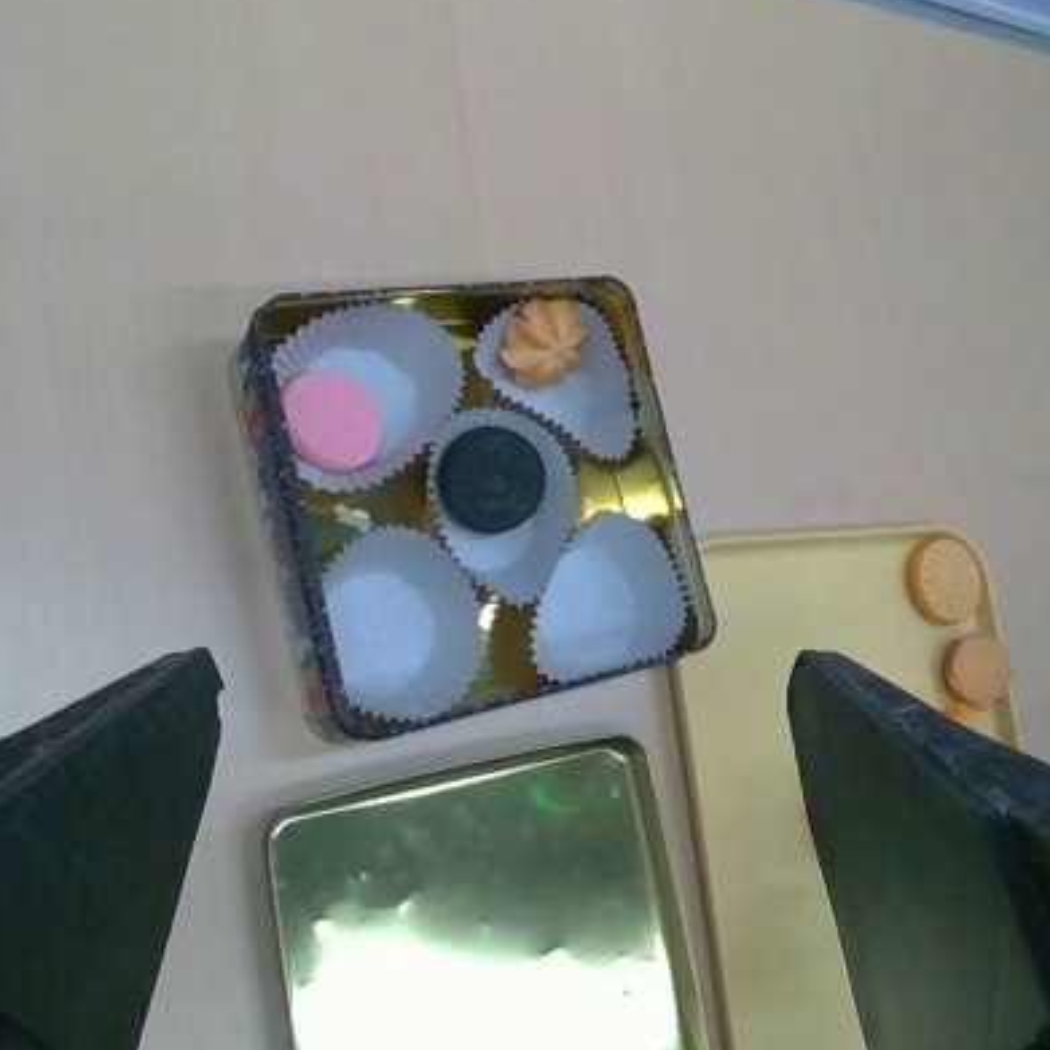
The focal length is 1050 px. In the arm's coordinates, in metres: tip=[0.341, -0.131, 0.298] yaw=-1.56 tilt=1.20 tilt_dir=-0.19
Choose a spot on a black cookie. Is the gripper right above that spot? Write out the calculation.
Black cookie: pixel (492, 479)
Spot straight below the gripper: (194, 772)
Offset right in the image: about 0.108 m
Offset up in the image: about 0.122 m
Image right, in the arm's axes = (cos(yaw), sin(yaw)) = (cos(-1.56), sin(-1.56)) = (0.011, -1.000)
Image up, in the arm's axes = (-sin(yaw), cos(yaw)) = (1.000, 0.011)
Move = offset right * image right + offset up * image up = 0.108 * (0.011, -1.000) + 0.122 * (1.000, 0.011) = (0.123, -0.107) m
Target = tip + move = (0.341, -0.131) + (0.123, -0.107) = (0.464, -0.238) m
Length of the move = sqrt(0.123^2 + (-0.107)^2) = 0.163 m
Lined up (within 0.02 m)? 0.163 >= 0.02, so no
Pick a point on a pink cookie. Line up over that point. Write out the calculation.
Pink cookie: pixel (331, 417)
Spot straight below the gripper: (194, 772)
Offset right in the image: about 0.040 m
Offset up in the image: about 0.140 m
Image right, in the arm's axes = (cos(yaw), sin(yaw)) = (cos(-1.56), sin(-1.56)) = (0.011, -1.000)
Image up, in the arm's axes = (-sin(yaw), cos(yaw)) = (1.000, 0.011)
Move = offset right * image right + offset up * image up = 0.040 * (0.011, -1.000) + 0.140 * (1.000, 0.011) = (0.140, -0.038) m
Target = tip + move = (0.341, -0.131) + (0.140, -0.038) = (0.481, -0.169) m
Length of the move = sqrt(0.140^2 + (-0.038)^2) = 0.145 m
Already lined up (within 0.02 m)? 0.145 >= 0.02, so no
